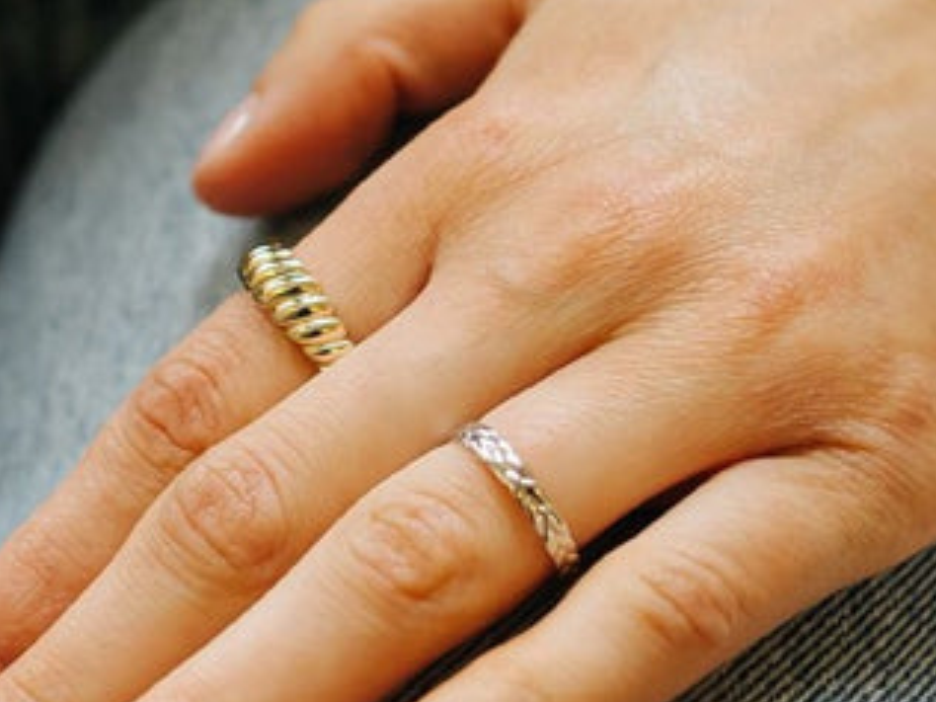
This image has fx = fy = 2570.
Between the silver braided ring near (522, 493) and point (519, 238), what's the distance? approximately 3.3 centimeters
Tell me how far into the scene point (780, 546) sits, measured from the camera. approximately 28.6 centimeters
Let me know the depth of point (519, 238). approximately 30.1 centimeters
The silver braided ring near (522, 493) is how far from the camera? approximately 28.8 centimeters
